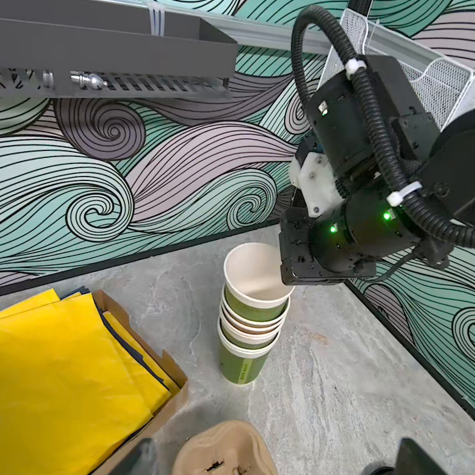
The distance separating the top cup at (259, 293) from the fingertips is 30cm.
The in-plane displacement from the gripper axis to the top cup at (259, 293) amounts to 2cm left and 12cm down.
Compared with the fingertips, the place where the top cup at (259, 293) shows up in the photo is higher.
